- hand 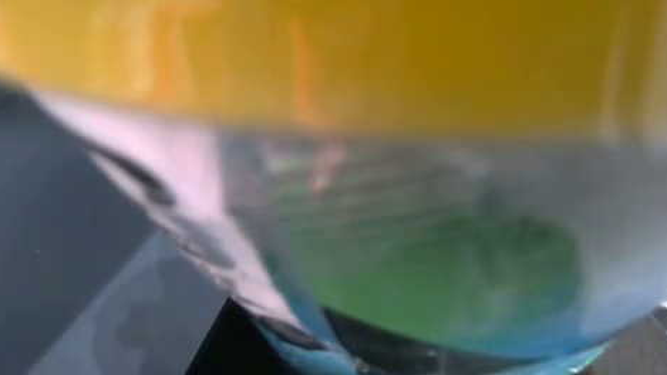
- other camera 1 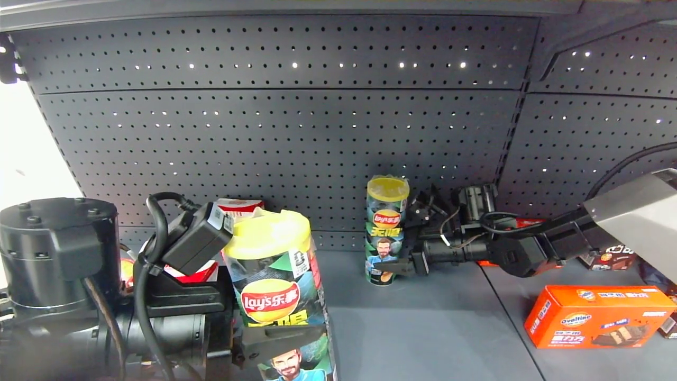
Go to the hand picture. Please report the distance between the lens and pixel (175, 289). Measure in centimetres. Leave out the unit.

27.7

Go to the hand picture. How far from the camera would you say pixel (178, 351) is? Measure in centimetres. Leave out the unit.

25.4

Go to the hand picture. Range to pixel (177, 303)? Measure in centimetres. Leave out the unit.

27.1

